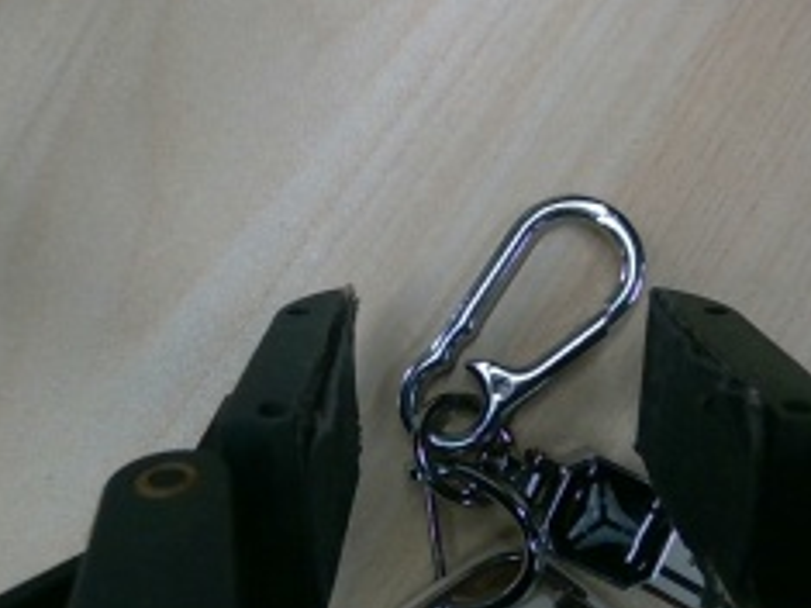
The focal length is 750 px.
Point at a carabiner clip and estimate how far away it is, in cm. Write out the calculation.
Position in the image: (509, 385)
Edges: (419, 435), (618, 214)
Size in pixels = √((618 − 419)² + (435 − 214)²) = 297 px
True size ≈ 4.6 cm
Distance = focal length × true size ÷ size in pixels = 750 × 4.6 ÷ 297 = 11.6 cm
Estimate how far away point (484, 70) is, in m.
0.121
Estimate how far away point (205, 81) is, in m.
0.123
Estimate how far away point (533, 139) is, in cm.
12.0
